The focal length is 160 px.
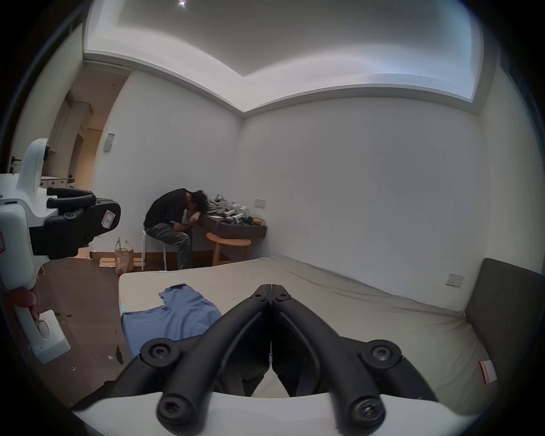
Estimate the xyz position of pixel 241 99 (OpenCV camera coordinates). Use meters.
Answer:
(-0.499, -1.901, 2.087)

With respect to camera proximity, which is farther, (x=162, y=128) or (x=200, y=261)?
(x=200, y=261)

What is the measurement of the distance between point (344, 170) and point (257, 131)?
141.8 centimetres

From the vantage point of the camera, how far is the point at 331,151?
4.765 feet

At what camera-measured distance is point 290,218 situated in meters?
1.698

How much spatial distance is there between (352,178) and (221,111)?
2096 mm

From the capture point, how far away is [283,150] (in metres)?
1.806

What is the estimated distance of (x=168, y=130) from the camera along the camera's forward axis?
1.554 meters

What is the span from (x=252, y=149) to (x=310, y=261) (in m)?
1.675

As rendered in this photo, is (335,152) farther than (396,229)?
Yes

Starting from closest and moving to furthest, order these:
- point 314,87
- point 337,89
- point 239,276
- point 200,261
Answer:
1. point 239,276
2. point 337,89
3. point 314,87
4. point 200,261

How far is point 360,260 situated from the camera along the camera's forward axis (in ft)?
4.033

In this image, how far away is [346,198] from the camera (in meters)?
1.351

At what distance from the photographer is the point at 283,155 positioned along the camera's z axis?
180.7 centimetres

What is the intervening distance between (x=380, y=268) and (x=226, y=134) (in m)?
2.600

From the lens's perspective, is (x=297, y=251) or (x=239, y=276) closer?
(x=239, y=276)

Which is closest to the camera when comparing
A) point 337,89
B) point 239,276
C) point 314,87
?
point 239,276

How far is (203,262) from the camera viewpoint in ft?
7.035

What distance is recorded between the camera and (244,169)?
221.9cm

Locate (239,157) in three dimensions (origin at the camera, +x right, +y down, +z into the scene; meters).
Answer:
(-0.501, -0.922, 2.309)

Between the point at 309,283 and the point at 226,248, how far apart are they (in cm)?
144.6

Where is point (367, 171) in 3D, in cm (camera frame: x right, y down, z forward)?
(84.6, -41.2, 123.5)

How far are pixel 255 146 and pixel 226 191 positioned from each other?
83.1 centimetres
